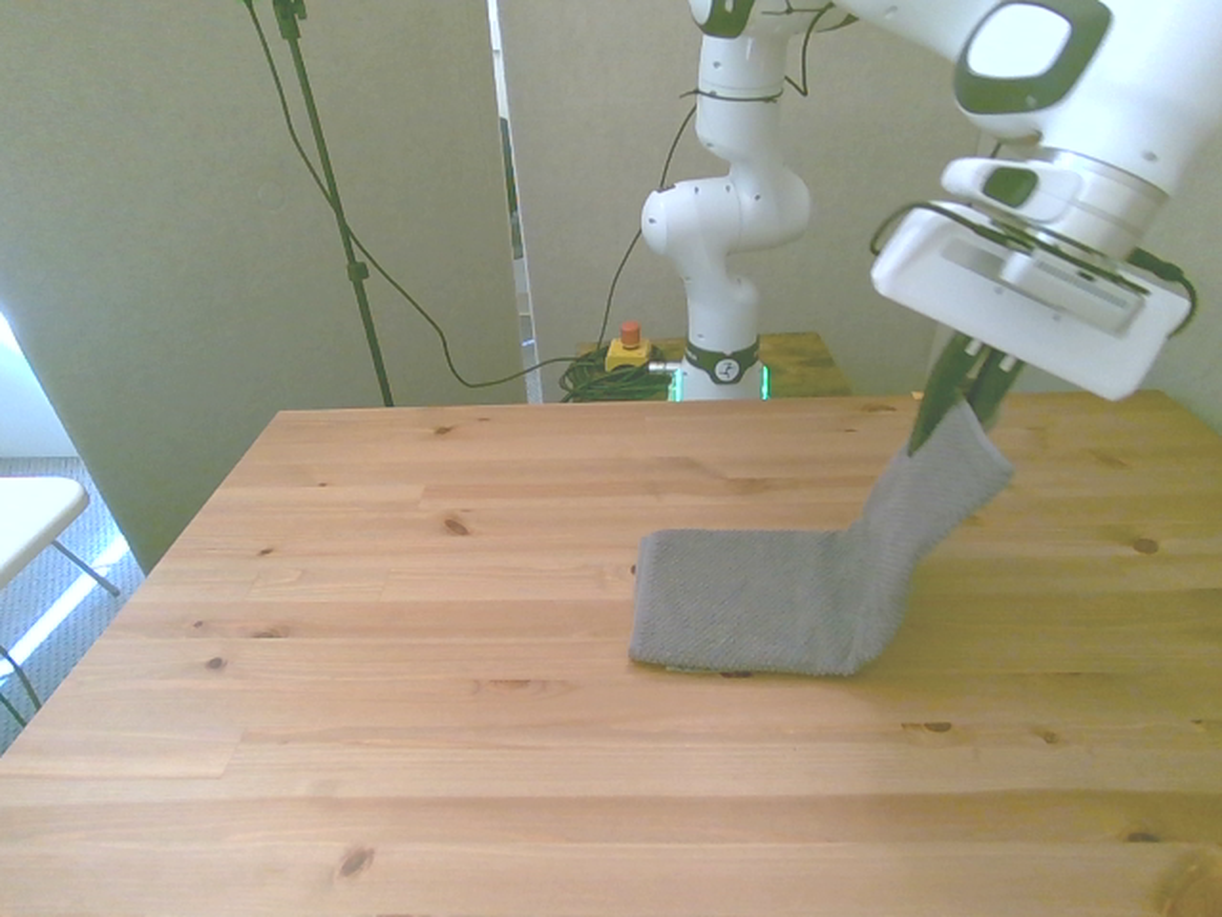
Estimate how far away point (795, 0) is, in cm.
78.8
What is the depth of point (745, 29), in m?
0.816
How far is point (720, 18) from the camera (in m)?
0.789
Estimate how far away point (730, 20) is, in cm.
79.2
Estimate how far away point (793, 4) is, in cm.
79.1
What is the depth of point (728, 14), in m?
0.784
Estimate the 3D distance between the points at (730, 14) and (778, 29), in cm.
7.3
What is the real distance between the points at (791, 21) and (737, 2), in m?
0.077
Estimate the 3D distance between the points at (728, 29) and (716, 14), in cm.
2.7
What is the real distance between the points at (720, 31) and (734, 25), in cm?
1.7
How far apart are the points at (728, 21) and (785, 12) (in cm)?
6.3
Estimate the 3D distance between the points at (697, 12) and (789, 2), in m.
0.096
